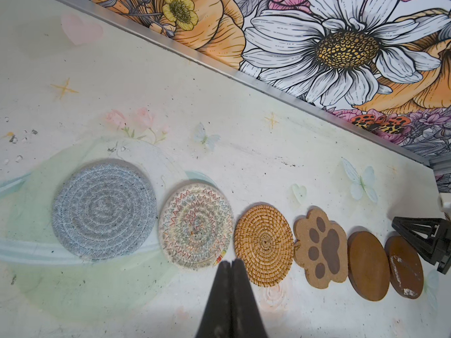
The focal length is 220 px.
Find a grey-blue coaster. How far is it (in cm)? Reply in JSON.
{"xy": [104, 206], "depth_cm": 26.4}
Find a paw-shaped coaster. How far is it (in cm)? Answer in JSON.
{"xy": [320, 235], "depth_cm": 38.8}
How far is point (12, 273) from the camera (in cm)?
21.5
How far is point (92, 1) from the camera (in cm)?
36.7
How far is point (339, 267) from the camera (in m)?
0.386
